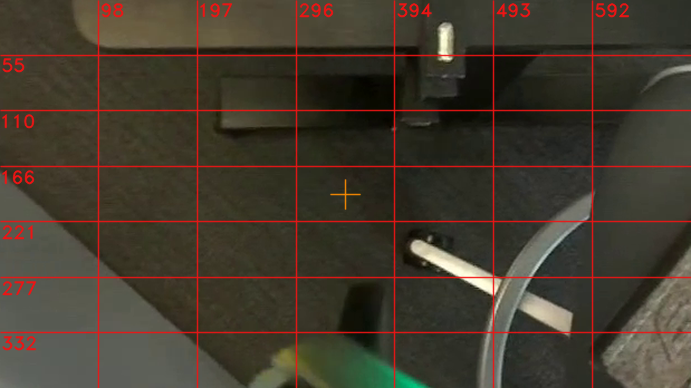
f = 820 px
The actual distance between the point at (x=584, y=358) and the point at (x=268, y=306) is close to 29.3 inches.
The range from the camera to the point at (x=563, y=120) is 44.7 inches.
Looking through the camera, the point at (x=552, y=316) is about 40.5 inches away.
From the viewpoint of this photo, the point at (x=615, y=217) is 17.6 inches away.
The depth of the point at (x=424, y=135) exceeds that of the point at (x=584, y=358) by 28.1 inches.
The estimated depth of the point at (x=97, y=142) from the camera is 46.0 inches.
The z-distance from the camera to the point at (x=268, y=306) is 45.6 inches.
